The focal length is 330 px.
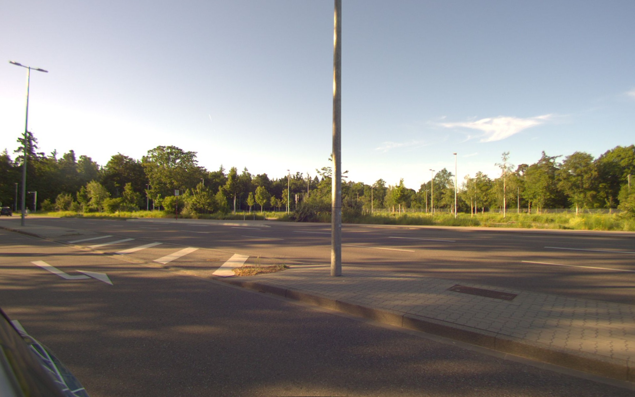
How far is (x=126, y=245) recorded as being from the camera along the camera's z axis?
12684 mm

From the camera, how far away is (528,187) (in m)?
63.5

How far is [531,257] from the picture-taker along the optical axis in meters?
8.94

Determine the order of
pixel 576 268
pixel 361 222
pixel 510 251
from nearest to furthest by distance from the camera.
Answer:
pixel 576 268, pixel 510 251, pixel 361 222

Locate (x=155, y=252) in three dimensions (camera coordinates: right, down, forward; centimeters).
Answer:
(-518, 177, 1089)

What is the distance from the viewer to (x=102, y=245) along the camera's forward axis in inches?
508

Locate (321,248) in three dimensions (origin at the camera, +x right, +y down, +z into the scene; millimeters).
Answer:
(319, 1724, 11538)

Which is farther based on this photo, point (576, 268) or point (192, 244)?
point (192, 244)

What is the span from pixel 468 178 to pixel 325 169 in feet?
112

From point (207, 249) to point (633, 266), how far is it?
457 inches

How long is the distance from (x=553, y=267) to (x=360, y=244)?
6269 millimetres

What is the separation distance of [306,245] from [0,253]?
10420mm

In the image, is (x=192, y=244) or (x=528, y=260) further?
(x=192, y=244)

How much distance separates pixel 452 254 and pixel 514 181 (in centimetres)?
3420

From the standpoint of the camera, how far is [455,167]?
139ft

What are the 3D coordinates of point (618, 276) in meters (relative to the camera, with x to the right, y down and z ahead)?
(6.06, 1.52, 6.53)

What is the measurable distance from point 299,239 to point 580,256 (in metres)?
9.64

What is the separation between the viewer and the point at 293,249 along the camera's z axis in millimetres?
11122

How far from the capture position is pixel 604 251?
9.73m

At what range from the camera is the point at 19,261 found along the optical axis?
372 inches

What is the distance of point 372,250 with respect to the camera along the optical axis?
10623mm

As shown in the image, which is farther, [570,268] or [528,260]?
[528,260]

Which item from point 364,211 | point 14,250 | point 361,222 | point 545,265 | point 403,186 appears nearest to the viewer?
point 545,265
